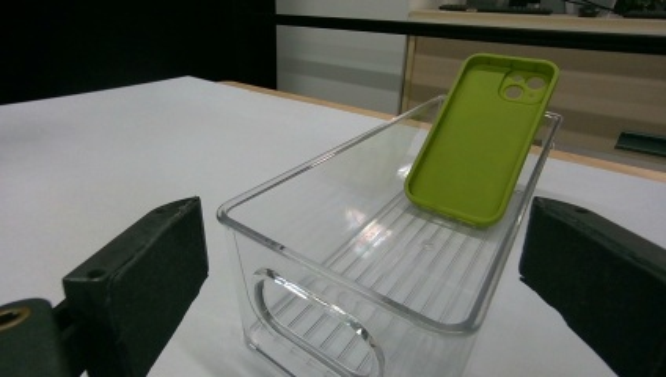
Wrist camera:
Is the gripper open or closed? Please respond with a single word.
Open

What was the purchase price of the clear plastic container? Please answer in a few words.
Cannot be determined from the photo.

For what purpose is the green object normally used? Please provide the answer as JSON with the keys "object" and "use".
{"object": "phone case", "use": "protecting a mobile phone from scratches and impacts"}

From where this photo was taken, how far away is the bin near (377,259)?
8.5 in

width check, the phone case near (479,142) vs 2 in: is it wider
Return a boolean.
true

